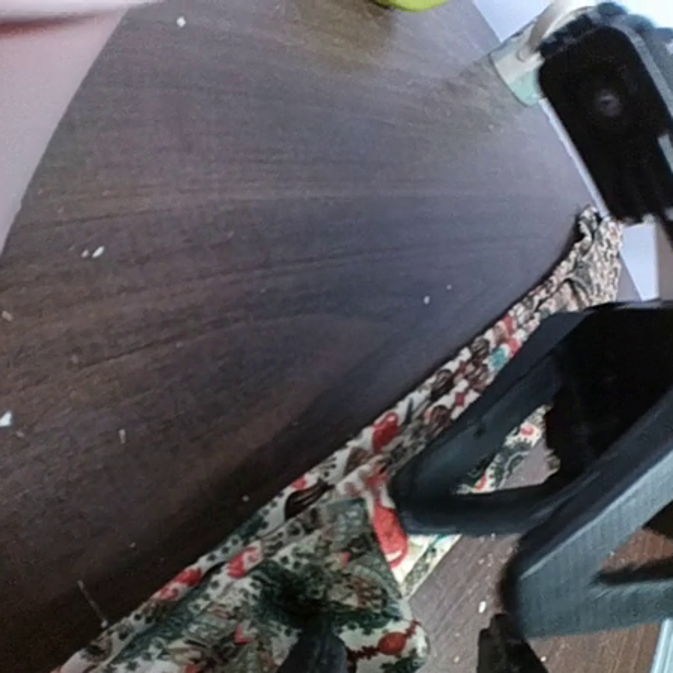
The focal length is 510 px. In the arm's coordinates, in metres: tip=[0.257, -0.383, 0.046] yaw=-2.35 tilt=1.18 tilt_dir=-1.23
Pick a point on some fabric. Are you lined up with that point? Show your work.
Fabric: pixel (326, 552)
Where the gripper would land if lowered vertically: (413, 637)
Error right in the picture ≈ -0.015 m
Error up in the picture ≈ 0.018 m
Picture right, in the arm's axes = (cos(yaw), sin(yaw)) = (cos(-2.35), sin(-2.35)) = (-0.703, -0.711)
Picture up, in the arm's axes = (-sin(yaw), cos(yaw)) = (0.711, -0.703)
Move = error right · picture right + error up · picture up = -0.015 · (-0.703, -0.711) + 0.018 · (0.711, -0.703) = (0.023, -0.002) m
New position = tip + move = (0.257, -0.383) + (0.023, -0.002) = (0.280, -0.385) m
Length of the move = √(0.023² + (-0.002)²) = 0.023 m
Lined up (within 0.02 m)? 0.023 ≥ 0.02, so no
